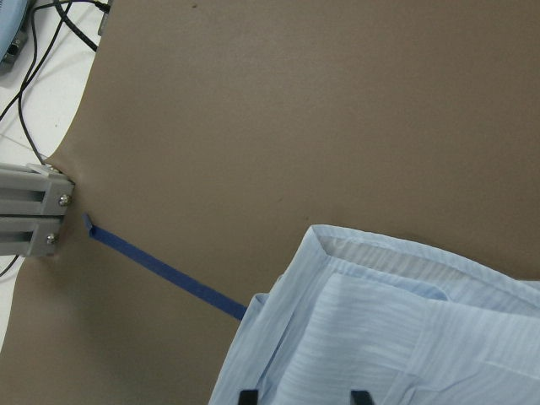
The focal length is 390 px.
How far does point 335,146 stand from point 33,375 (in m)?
0.31

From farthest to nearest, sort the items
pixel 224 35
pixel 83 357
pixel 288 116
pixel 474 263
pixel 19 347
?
pixel 19 347 > pixel 83 357 > pixel 224 35 > pixel 288 116 > pixel 474 263

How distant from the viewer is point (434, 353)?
0.21 meters

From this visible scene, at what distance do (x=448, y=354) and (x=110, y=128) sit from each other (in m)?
0.28

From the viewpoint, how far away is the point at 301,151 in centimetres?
24.5

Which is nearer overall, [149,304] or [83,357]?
[149,304]

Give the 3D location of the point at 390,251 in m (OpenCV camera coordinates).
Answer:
(0.068, 0.028, 0.223)

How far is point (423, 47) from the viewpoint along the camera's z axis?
0.726 feet

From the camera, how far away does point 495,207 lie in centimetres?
20.4

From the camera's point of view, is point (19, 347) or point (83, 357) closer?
point (83, 357)

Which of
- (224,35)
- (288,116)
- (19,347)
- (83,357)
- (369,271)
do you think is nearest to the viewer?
(369,271)

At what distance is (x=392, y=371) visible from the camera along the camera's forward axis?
21.8 centimetres

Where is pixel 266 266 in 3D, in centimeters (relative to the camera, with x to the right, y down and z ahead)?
(-0.3, 4.2, 25.1)

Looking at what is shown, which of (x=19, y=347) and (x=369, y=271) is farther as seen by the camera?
(x=19, y=347)

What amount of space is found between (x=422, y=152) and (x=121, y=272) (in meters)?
0.23

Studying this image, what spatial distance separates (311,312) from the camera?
0.780 ft

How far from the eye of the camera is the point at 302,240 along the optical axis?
0.797ft

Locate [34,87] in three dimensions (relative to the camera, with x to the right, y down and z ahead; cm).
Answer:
(-29.9, -14.4, 49.2)

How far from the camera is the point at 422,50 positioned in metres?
0.22

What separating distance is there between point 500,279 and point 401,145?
0.09m

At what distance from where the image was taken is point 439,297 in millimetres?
211

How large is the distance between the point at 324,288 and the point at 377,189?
68 millimetres

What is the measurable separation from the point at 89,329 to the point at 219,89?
209 mm
